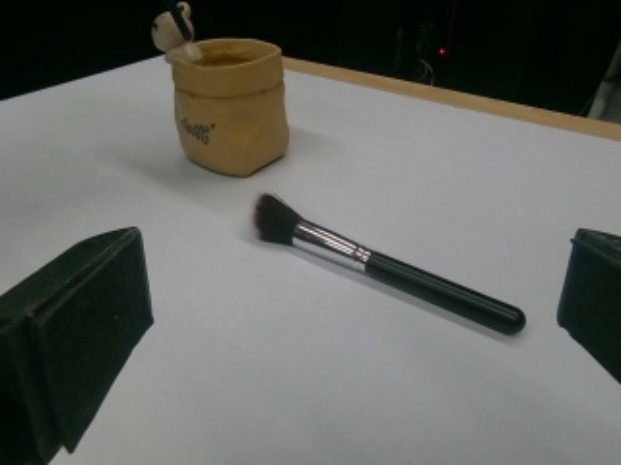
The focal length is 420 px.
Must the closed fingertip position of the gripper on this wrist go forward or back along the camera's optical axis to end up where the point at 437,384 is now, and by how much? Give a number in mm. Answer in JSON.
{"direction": "forward", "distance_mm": 52}

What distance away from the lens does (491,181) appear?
284 mm

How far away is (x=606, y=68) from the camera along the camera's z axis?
1318 millimetres

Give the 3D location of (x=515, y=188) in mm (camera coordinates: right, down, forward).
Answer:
(135, -29, 275)

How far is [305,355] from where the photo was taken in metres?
0.178

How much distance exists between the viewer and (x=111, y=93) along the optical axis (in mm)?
456

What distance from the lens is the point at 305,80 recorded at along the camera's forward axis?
18.61 inches

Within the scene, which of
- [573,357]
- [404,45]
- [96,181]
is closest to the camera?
[573,357]

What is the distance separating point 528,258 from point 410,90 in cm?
33.0

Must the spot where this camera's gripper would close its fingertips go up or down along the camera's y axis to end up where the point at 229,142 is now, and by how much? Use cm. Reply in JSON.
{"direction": "up", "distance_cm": 6.7}

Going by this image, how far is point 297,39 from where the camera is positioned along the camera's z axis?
4.315ft

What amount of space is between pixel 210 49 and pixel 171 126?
3.94 inches

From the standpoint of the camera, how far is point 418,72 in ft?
5.922

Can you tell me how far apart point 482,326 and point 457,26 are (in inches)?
73.03

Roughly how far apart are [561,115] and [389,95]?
177mm

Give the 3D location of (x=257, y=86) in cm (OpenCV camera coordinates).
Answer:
(-3.4, -9.4, 27.0)

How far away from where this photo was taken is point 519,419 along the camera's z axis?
0.494 ft

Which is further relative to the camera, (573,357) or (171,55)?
(171,55)

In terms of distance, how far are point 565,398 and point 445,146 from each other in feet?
0.712

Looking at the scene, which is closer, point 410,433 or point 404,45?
point 410,433

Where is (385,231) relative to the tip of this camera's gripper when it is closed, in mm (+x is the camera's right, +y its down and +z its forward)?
(32, -7, 132)

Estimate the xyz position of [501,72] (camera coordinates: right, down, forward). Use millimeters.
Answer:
(699, -586, 1519)

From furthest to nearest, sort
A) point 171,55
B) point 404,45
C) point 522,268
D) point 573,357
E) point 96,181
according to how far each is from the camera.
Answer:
point 404,45 → point 96,181 → point 171,55 → point 522,268 → point 573,357

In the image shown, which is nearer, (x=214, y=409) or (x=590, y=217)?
(x=214, y=409)

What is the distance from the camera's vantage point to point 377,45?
1.529 meters

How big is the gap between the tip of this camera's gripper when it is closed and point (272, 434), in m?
0.081

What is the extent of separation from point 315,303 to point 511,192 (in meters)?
0.158
